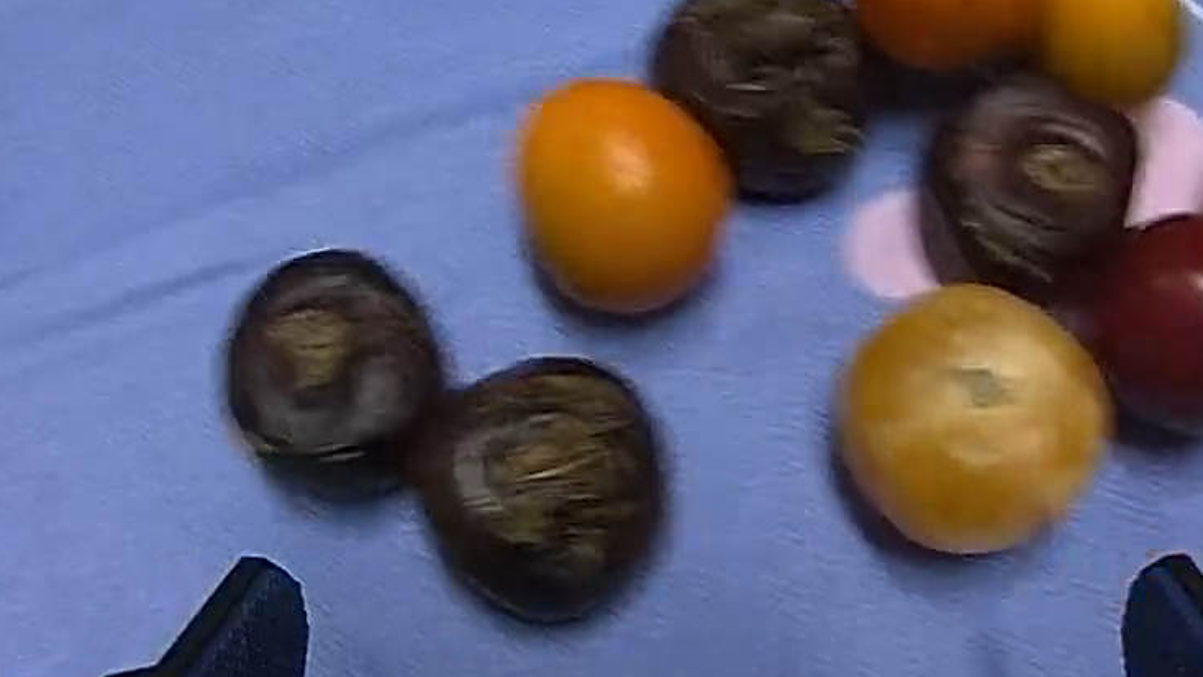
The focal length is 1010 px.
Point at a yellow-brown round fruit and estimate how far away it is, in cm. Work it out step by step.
Pixel: (976, 413)
Endpoints: (878, 329), (1063, 513)
Size in pixels = √((1063 - 878)² + (513 - 329)²) = 261 px
True size ≈ 4.0 cm
Distance from the camera = focal length · true size / size in pixels = 1010 · 4.0 / 261 = 15.5 cm
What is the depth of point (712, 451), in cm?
17.1
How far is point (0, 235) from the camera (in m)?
0.185
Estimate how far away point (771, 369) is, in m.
0.177
